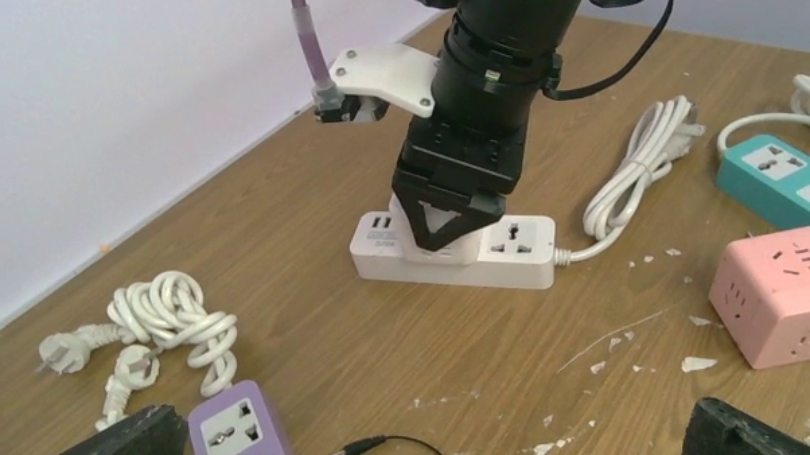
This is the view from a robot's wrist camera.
Q: Would pushing the teal power strip at pixel (794,191) toward the gripper mean moving it rightward in the camera's view?
A: no
Q: After mirroring the image left-to-right, which would appear higher, the pink cube socket or the teal power strip at pixel (794,191)?
A: the teal power strip
Q: To drag the teal power strip at pixel (794,191) toward the centre of the photo, which way should it be pulled, right or left?
A: left
Q: If the photo were rotated 90 degrees counterclockwise, would the pink cube socket appear below or above the white power strip at pixel (516,259)?
A: above
Q: If the pink cube socket is the target, which direction of camera turn would worsen the aim, right or left?
A: left
